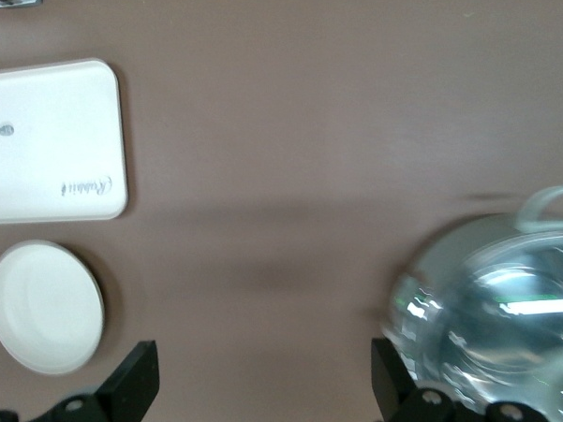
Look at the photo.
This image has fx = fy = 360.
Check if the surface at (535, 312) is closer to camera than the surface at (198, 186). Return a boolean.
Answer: True
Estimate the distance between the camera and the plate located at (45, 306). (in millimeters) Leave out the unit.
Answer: 558
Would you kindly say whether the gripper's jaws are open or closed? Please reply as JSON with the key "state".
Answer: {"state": "open"}
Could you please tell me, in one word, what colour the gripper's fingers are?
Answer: Black
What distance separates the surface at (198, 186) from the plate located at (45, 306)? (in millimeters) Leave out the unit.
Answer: 317
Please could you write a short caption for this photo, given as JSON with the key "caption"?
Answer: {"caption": "A gripper above a brownish surface with a round dish, a rounded rectangular item and a shiny pot with a clear lid"}
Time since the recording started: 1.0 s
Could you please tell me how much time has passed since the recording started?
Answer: 1.0 seconds
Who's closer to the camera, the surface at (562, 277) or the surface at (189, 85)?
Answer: surface at (562, 277)
